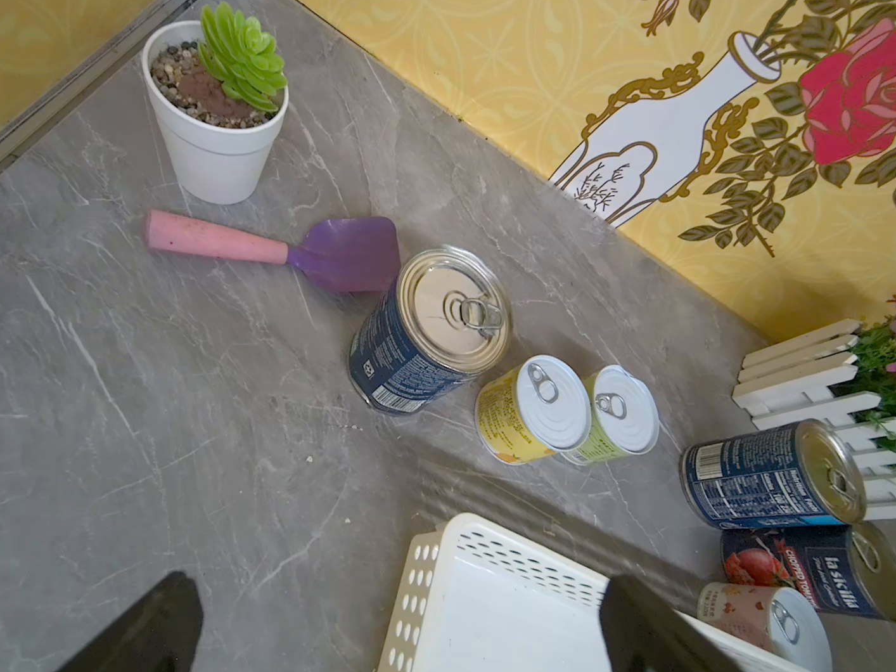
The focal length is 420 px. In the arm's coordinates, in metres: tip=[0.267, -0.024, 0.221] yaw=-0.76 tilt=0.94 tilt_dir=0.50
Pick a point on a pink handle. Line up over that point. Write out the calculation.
Pink handle: at (172, 232)
Where the gripper would land: (267, 567)
Offset right in the picture ≈ -0.091 m
Offset up in the picture ≈ 0.203 m
Picture right, in the arm's axes = (cos(yaw), sin(yaw)) = (cos(-0.76), sin(-0.76)) = (0.725, -0.689)
Picture up, in the arm's axes = (-sin(yaw), cos(yaw)) = (0.689, 0.725)
Move = offset right · picture right + offset up · picture up = -0.091 · (0.725, -0.689) + 0.203 · (0.689, 0.725) = (0.074, 0.210) m
Goal = tip + move = (0.267, -0.024) + (0.074, 0.210) = (0.341, 0.186) m
Length of the move = √(0.074² + 0.210²) = 0.223 m
Lined up before moving (within 0.02 m)? 0.223 ≥ 0.02, so no
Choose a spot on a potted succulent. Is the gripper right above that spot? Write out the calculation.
Potted succulent: at (215, 65)
Where the gripper would land: (267, 567)
Offset right in the picture ≈ -0.075 m
Offset up in the picture ≈ 0.272 m
Picture right, in the arm's axes = (cos(yaw), sin(yaw)) = (cos(-0.76), sin(-0.76)) = (0.725, -0.689)
Picture up, in the arm's axes = (-sin(yaw), cos(yaw)) = (0.689, 0.725)
Move = offset right · picture right + offset up · picture up = -0.075 · (0.725, -0.689) + 0.272 · (0.689, 0.725) = (0.133, 0.249) m
Goal = tip + move = (0.267, -0.024) + (0.133, 0.249) = (0.400, 0.225) m
Length of the move = √(0.133² + 0.249²) = 0.282 m
Lined up (within 0.02 m)? 0.282 ≥ 0.02, so no
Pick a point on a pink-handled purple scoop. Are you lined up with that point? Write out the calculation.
Pink-handled purple scoop: at (346, 255)
Where the gripper would land: (267, 567)
Offset right in the picture ≈ 0.041 m
Offset up in the picture ≈ 0.232 m
Picture right, in the arm's axes = (cos(yaw), sin(yaw)) = (cos(-0.76), sin(-0.76)) = (0.725, -0.689)
Picture up, in the arm's axes = (-sin(yaw), cos(yaw)) = (0.689, 0.725)
Move = offset right · picture right + offset up · picture up = 0.041 · (0.725, -0.689) + 0.232 · (0.689, 0.725) = (0.190, 0.140) m
Goal = tip + move = (0.267, -0.024) + (0.190, 0.140) = (0.457, 0.116) m
Length of the move = √(0.190² + 0.140²) = 0.236 m
Lined up (within 0.02 m)? 0.236 ≥ 0.02, so no
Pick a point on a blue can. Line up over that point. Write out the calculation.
Blue can: at (777, 477)
Where the gripper would land: (267, 567)
Offset right in the picture ≈ 0.424 m
Offset up in the picture ≈ 0.062 m
Picture right, in the arm's axes = (cos(yaw), sin(yaw)) = (cos(-0.76), sin(-0.76)) = (0.725, -0.689)
Picture up, in the arm's axes = (-sin(yaw), cos(yaw)) = (0.689, 0.725)
Move = offset right · picture right + offset up · picture up = 0.424 · (0.725, -0.689) + 0.062 · (0.689, 0.725) = (0.350, -0.247) m
Goal = tip + move = (0.267, -0.024) + (0.350, -0.247) = (0.617, -0.271) m
Length of the move = √(0.350² + (-0.247)²) = 0.428 m
Lined up before moving (within 0.02 m)? 0.428 ≥ 0.02, so no
